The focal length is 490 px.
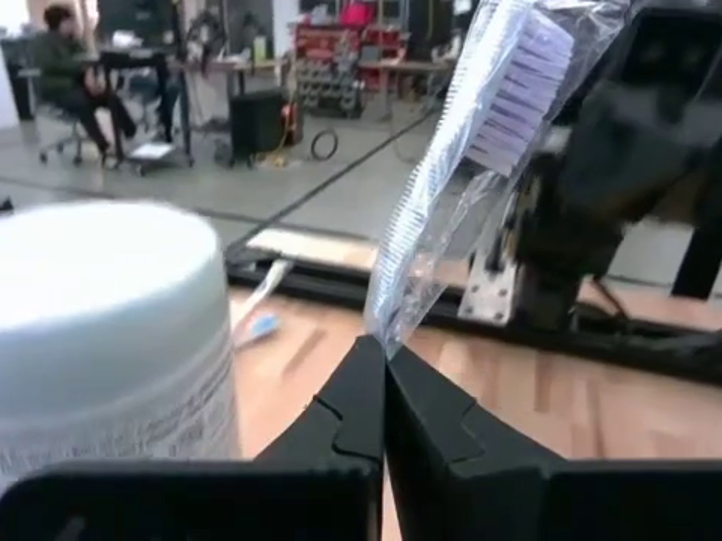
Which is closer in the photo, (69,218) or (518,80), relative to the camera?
(518,80)

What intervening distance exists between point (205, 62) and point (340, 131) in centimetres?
159.0

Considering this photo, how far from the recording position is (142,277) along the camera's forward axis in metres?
0.141

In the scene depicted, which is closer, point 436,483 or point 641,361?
point 436,483

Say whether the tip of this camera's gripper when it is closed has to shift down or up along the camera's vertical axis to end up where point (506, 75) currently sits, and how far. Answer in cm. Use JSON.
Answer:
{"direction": "up", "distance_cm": 6.1}

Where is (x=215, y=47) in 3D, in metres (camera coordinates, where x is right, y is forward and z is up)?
(-1.282, 4.221, 1.966)

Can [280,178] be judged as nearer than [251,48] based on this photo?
Yes

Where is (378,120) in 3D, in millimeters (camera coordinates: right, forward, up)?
(178, 5324, 1625)

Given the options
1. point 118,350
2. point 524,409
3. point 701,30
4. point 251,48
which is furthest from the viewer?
point 251,48

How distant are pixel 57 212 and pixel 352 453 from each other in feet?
0.575

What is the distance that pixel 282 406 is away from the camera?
0.399 m

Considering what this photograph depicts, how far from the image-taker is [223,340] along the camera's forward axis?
173 mm

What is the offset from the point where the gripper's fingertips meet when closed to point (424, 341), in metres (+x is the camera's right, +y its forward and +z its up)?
(0.059, 0.385, -0.052)

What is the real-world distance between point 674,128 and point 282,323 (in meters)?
0.382

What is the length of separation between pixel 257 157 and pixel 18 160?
2.022 m

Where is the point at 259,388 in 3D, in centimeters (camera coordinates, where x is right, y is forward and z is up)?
(-8.8, 41.7, -10.2)

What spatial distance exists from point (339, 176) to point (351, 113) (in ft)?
4.820

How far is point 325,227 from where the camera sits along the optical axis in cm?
298.4

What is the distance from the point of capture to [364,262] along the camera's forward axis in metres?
0.638

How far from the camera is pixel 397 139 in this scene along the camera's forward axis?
15.977ft

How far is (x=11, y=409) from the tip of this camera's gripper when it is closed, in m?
0.095

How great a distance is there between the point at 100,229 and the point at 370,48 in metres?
5.082

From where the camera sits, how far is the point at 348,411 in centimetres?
7.2

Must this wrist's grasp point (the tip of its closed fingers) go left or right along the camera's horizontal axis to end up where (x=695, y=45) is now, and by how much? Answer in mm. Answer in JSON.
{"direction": "right", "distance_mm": 168}

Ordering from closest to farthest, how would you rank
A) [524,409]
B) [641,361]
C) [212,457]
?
[212,457]
[524,409]
[641,361]

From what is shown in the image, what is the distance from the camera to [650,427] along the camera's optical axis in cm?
40.0

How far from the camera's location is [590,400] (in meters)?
0.426
